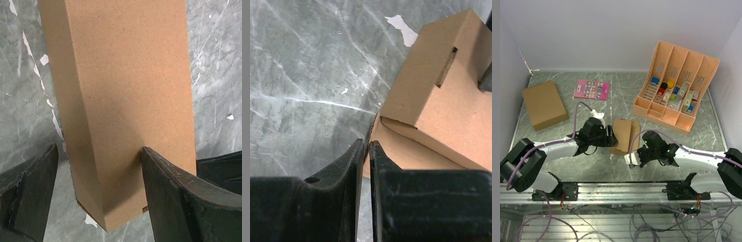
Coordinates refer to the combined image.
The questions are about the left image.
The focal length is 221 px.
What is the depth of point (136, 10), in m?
0.132
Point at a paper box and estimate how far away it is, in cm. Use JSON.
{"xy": [124, 72], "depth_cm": 13.3}
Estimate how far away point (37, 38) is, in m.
0.156
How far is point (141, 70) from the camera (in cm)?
13.9
